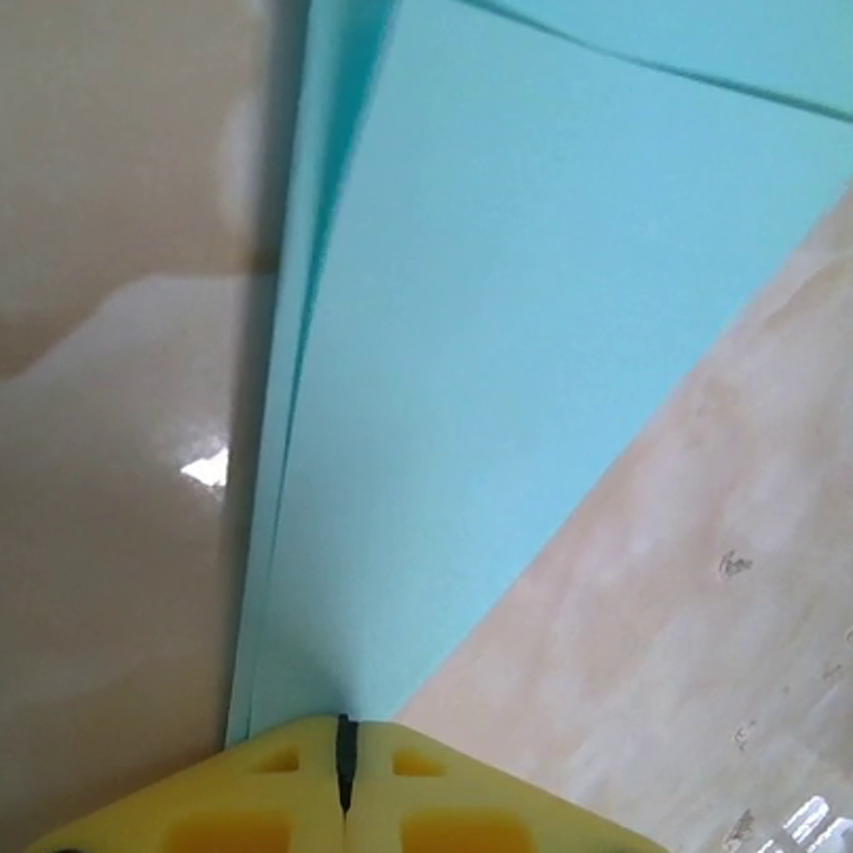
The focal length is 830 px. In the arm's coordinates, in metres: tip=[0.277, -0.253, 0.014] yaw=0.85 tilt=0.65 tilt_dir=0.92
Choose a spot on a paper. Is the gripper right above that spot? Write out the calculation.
Paper: at (533, 218)
Spot straight below the gripper: (332, 753)
Gap right in the image ≈ 0.022 m
Gap up in the image ≈ 0.058 m
Image right, in the arm's axes = (cos(yaw), sin(yaw)) = (cos(0.85), sin(0.85)) = (0.660, 0.751)
Image up, in the arm's axes = (-sin(yaw), cos(yaw)) = (-0.751, 0.660)
Move = gap right · image right + gap up · image up = 0.022 · (0.660, 0.751) + 0.058 · (-0.751, 0.660) = (-0.029, 0.055) m
Goal = tip + move = (0.277, -0.253) + (-0.029, 0.055) = (0.248, -0.198) m
Length of the move = √((-0.029)² + 0.055²) = 0.062 m
Lined up (within 0.02 m)? 0.062 ≥ 0.02, so no
